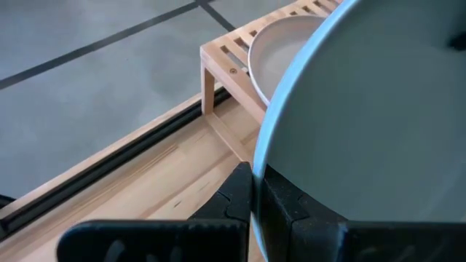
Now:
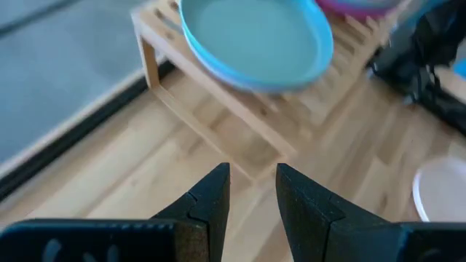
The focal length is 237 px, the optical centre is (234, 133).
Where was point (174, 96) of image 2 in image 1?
[225, 124]
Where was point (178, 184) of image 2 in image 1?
hidden
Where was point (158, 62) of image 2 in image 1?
[215, 91]
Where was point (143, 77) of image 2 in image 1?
[200, 104]
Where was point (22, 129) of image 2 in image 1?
[84, 136]
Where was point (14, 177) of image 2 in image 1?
[75, 184]
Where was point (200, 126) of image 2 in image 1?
[247, 157]
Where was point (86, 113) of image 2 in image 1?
[143, 132]
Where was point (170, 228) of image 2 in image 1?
on the gripper
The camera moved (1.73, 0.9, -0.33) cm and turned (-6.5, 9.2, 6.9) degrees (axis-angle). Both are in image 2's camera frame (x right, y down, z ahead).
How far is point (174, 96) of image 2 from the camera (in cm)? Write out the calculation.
In image 1: (225, 124)
Lens distortion: small
With the camera's turn undone = (225, 124) rotated by (6.5, -9.2, -6.9) degrees = (183, 100)
Parallax in x = 183 - 174 = 9 px, too small to triangulate
Depth ≈ 43.2 cm
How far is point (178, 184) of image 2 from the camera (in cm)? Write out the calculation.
In image 1: hidden, so can't triangulate
Depth ≈ 37.3 cm
